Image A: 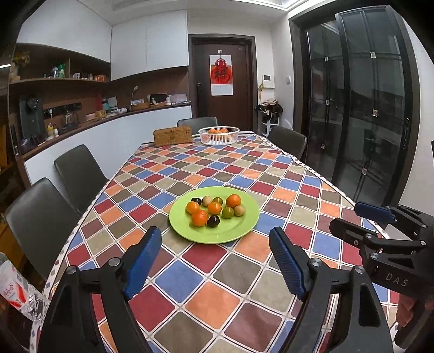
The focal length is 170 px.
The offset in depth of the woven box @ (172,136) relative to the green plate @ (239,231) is 0.68 metres.
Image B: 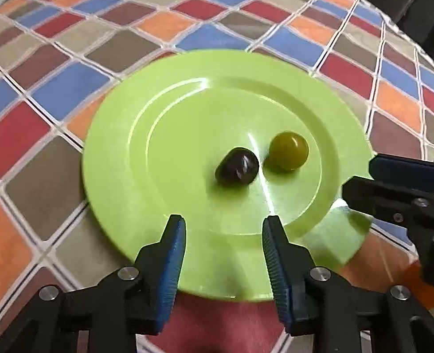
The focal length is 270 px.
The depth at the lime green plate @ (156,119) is 0.21 metres.
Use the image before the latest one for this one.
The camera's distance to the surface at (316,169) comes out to 1.74 metres.
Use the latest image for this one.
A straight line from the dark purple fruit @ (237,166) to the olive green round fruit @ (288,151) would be 0.04 metres long.
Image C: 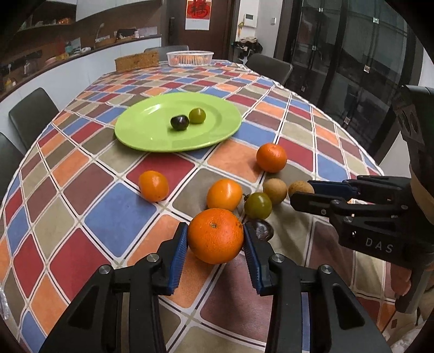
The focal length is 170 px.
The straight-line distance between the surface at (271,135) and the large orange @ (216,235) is 0.23 metres.
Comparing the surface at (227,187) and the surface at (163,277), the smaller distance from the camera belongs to the surface at (163,277).
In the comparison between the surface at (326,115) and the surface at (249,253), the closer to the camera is the surface at (249,253).
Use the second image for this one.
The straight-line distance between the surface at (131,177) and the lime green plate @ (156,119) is 0.06 metres.
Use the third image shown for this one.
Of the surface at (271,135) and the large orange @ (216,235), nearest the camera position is the large orange @ (216,235).
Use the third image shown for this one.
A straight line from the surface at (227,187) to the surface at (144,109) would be 0.25 metres long.
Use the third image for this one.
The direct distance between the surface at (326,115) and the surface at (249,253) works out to 0.52 metres.
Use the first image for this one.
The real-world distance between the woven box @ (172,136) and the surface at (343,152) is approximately 1.49 metres.
